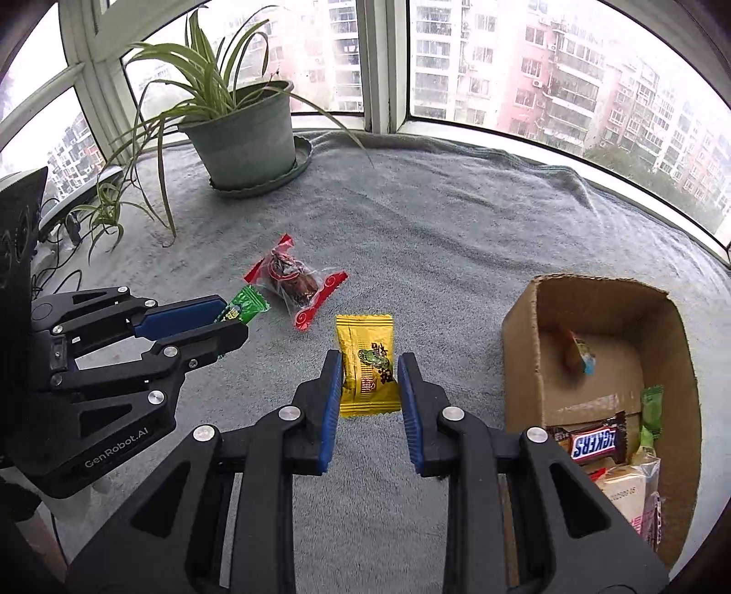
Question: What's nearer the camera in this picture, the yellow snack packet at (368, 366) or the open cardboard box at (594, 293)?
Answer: Weighing the yellow snack packet at (368, 366) against the open cardboard box at (594, 293) for camera distance, the nearer is the yellow snack packet.

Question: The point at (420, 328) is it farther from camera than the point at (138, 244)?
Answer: nope

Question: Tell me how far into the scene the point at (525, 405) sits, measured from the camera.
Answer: In this image, the depth of the point at (525, 405) is roughly 5.0 inches.

